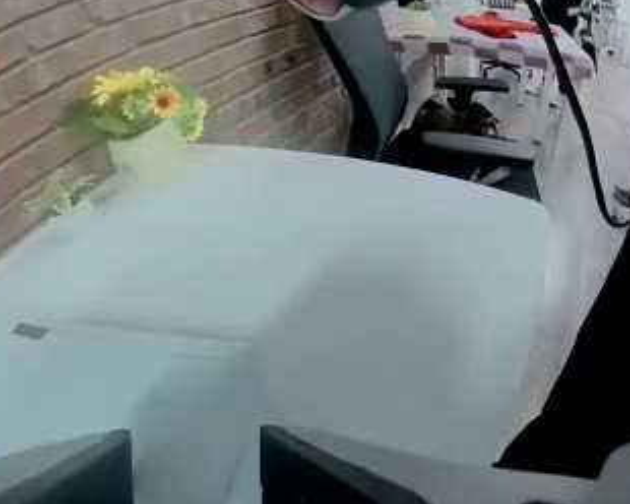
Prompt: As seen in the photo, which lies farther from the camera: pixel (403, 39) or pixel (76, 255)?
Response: pixel (403, 39)

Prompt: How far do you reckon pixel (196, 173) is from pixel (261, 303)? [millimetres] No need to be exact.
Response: 269

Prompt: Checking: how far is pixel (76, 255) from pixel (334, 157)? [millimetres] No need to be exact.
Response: 343

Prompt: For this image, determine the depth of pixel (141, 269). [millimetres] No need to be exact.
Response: 263

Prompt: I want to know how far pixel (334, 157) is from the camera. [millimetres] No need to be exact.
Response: 385

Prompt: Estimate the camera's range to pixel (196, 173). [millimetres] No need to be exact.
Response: 404

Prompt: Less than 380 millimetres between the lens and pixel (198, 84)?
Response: No.

